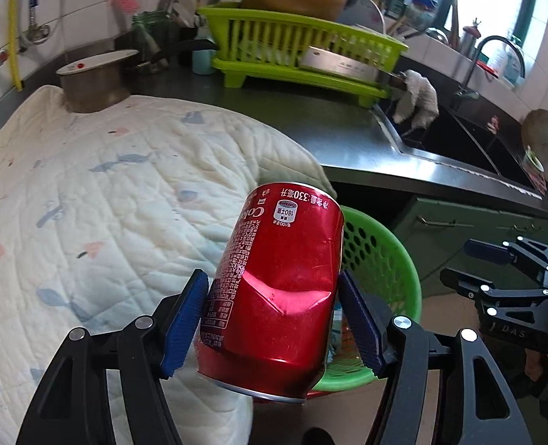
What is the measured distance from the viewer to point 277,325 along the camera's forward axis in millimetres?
88

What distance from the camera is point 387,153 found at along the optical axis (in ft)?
1.277

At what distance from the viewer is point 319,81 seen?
0.423 meters

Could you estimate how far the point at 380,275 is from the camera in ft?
1.249

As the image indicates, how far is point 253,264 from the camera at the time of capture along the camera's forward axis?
102 mm

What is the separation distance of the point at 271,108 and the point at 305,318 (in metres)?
0.407

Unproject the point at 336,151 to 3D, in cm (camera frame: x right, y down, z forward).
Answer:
(9.7, -11.0, 36.6)

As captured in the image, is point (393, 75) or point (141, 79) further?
point (141, 79)

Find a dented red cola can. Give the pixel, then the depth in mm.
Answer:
(275,291), 95 mm

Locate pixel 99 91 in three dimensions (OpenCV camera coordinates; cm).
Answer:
(-32.5, -23.7, 32.2)

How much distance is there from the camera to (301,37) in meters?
0.360

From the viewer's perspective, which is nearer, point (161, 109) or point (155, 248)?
point (155, 248)

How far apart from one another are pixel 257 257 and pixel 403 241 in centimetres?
51.8

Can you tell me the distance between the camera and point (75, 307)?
0.540ft

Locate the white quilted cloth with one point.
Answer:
(83, 208)

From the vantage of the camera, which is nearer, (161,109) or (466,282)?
(466,282)

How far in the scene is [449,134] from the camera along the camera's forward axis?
62.2cm

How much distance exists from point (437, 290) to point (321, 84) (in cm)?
95.7

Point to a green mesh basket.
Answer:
(383, 256)

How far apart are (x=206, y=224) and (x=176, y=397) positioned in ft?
0.545
